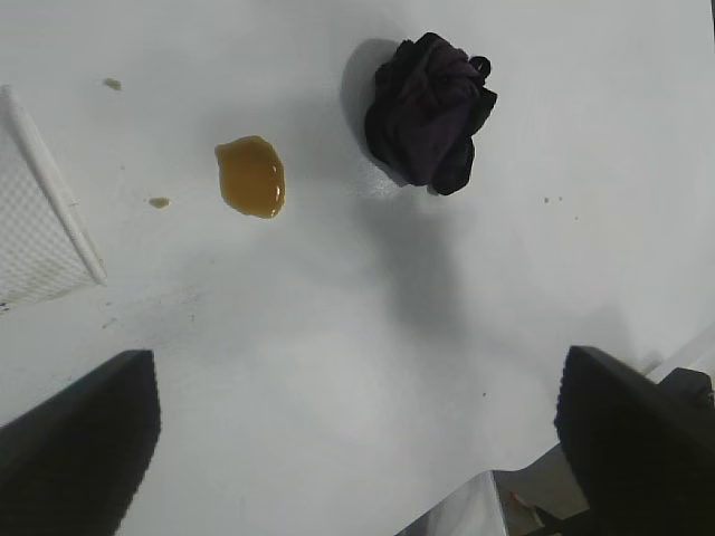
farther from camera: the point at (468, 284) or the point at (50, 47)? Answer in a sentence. Between the point at (468, 284) and the point at (50, 47), the more distant from the lens is the point at (468, 284).
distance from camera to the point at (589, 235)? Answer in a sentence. The estimated depth of the point at (589, 235) from the camera is 522mm.
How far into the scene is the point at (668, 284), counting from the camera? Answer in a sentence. The depth of the point at (668, 284) is 602mm.
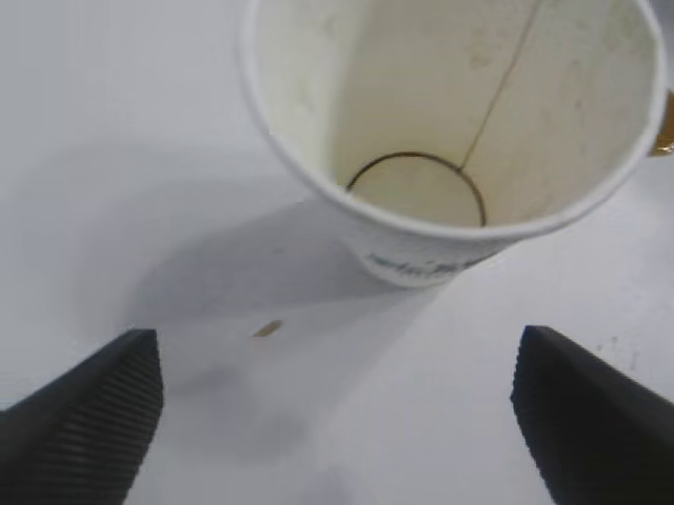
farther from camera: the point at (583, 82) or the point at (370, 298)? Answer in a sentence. Between the point at (583, 82) and the point at (370, 298), the more distant from the lens is the point at (370, 298).
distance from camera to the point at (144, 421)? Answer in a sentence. The estimated depth of the point at (144, 421) from the camera is 112mm.
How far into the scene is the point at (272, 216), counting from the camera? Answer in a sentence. The depth of the point at (272, 216) is 265mm.
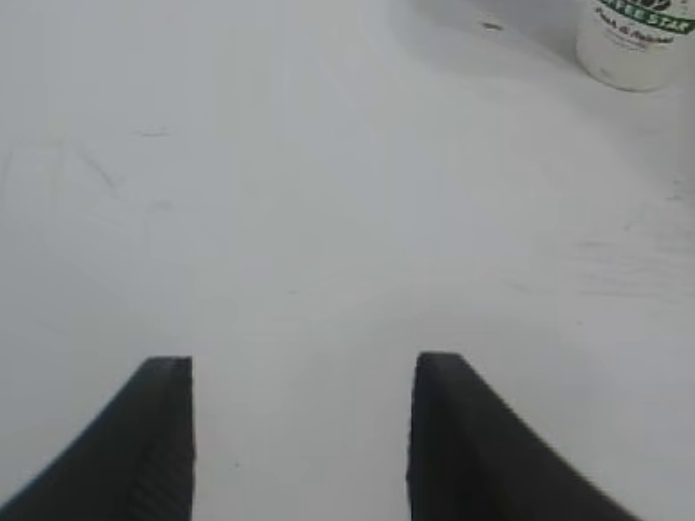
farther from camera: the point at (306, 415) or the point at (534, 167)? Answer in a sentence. Between the point at (306, 415) and the point at (534, 167), the more distant from the lens is the point at (534, 167).
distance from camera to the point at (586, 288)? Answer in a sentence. The estimated depth of the point at (586, 288) from the camera is 421mm.
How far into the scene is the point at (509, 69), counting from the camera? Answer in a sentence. The depth of the point at (509, 69) is 489mm.
